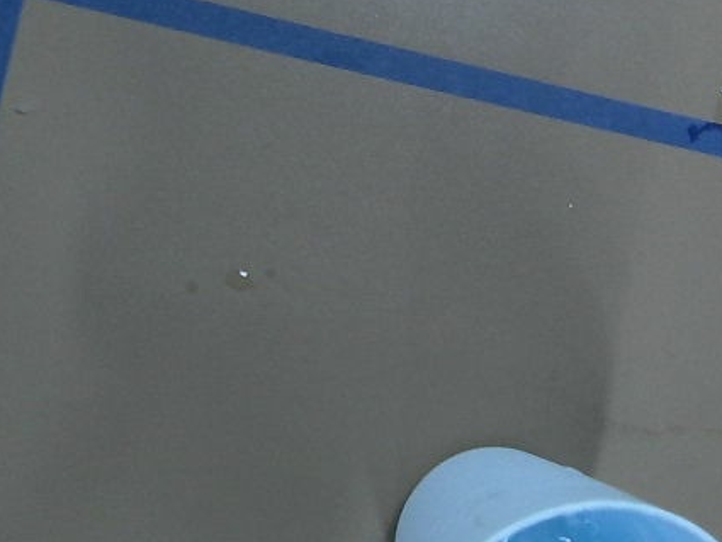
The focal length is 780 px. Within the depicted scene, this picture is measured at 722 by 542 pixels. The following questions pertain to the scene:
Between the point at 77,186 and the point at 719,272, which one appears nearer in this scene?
the point at 77,186

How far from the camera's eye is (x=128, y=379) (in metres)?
0.230

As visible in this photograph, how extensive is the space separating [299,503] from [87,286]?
0.089 metres

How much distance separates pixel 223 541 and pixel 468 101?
150 millimetres

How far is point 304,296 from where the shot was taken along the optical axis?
0.770 ft

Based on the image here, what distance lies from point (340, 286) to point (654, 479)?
11.6 cm

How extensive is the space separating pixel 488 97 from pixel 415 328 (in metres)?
0.074

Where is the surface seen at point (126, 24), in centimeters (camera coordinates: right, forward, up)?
(-6.8, 22.7, 7.2)

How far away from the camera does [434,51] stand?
23.6 centimetres

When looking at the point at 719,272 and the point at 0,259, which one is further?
the point at 719,272

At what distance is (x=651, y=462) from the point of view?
247 millimetres

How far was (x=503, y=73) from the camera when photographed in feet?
0.781

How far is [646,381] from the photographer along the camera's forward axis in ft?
0.807

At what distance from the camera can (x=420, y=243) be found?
9.35 inches

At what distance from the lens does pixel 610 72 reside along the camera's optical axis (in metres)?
0.241

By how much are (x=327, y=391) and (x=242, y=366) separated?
26 mm

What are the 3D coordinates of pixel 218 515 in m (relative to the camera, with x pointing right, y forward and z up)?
(-0.042, 0.234, -0.072)

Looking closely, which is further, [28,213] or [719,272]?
[719,272]

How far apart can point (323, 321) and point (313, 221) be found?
0.099 ft

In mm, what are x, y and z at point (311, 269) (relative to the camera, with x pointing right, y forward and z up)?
(-15, 235, 1)

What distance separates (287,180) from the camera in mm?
233
